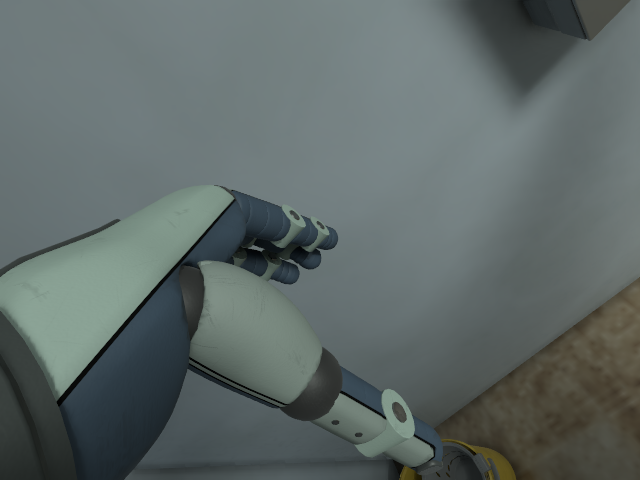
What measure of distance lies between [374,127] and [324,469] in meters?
1.30

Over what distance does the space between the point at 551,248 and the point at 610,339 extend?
59.4 cm

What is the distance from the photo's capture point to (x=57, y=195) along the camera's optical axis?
1.522 ft

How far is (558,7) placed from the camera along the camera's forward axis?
45.2 centimetres

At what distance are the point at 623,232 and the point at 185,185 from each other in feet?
3.74

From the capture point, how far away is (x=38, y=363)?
5.1cm

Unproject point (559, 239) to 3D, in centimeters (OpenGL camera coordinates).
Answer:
(60.0, 0.1, -93.1)

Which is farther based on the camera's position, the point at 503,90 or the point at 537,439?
the point at 537,439

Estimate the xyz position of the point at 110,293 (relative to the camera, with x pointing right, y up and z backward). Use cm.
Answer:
(-3.5, -0.9, -6.3)

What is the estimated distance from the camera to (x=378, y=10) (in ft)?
1.48

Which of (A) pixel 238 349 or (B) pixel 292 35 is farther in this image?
(B) pixel 292 35

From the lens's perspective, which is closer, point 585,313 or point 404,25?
point 404,25

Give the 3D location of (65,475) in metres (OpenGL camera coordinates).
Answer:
(-0.032, -0.029, -0.046)

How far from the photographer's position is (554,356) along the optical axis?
135.7cm

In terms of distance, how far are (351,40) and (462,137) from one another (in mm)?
265

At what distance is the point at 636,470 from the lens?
3.640 feet

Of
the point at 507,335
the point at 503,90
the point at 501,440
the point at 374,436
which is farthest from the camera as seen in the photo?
the point at 501,440

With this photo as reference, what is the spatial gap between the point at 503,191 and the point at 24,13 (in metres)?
0.76

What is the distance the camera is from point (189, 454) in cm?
100.8

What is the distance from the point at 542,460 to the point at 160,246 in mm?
1628

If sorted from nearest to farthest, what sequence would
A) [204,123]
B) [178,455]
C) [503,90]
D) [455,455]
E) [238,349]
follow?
[238,349]
[204,123]
[503,90]
[178,455]
[455,455]

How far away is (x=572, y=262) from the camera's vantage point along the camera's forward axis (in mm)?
1032

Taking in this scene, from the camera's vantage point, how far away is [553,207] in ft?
2.74
